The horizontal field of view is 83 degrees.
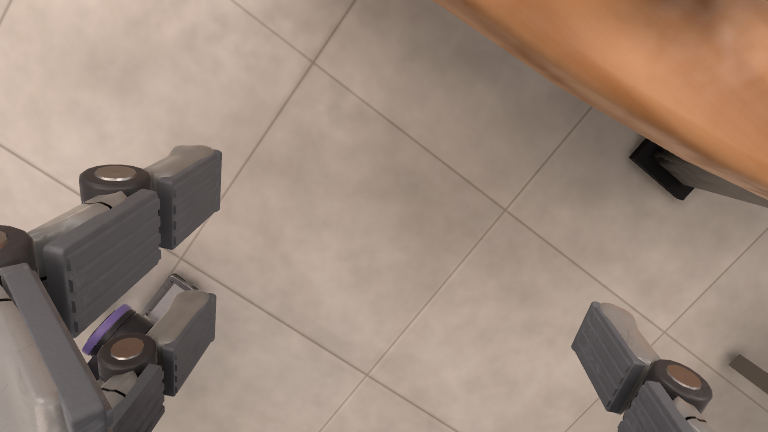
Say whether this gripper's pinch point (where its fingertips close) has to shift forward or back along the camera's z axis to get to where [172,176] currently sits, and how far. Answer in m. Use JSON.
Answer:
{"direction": "back", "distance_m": 0.041}

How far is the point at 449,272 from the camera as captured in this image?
116.4 cm

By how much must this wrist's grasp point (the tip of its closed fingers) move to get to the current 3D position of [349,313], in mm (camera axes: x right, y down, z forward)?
(-100, 240, 1034)

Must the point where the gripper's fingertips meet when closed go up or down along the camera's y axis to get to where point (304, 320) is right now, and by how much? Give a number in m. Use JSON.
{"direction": "down", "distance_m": 0.260}

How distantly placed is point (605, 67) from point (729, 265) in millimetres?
1203

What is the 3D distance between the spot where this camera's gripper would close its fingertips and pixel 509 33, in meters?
0.237

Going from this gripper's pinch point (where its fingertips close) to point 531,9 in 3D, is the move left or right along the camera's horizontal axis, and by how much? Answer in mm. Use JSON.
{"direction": "right", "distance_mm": 93}

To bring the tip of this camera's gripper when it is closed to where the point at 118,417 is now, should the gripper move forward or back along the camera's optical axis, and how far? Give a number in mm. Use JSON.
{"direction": "back", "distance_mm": 45}

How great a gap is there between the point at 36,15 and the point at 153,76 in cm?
27.1

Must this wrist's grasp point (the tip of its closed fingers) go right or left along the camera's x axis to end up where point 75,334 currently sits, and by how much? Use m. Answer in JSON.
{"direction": "left", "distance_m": 0.065}

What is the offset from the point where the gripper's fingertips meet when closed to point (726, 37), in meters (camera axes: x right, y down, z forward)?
(0.232, -0.149, 0.151)

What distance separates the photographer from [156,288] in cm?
114.9

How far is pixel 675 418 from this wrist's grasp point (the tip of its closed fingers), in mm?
83

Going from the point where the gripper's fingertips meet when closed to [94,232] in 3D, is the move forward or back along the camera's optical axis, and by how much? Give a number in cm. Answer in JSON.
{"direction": "back", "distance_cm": 7.0}

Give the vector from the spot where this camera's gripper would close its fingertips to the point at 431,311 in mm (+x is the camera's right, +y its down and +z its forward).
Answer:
(124, 236, 1041)

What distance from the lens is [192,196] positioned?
0.119 metres

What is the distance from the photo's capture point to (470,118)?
106.0 cm

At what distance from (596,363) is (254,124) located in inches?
40.13

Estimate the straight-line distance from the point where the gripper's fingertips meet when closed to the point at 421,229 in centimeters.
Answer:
98.2

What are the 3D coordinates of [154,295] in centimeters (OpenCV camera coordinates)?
(-59.4, 20.6, 112.8)
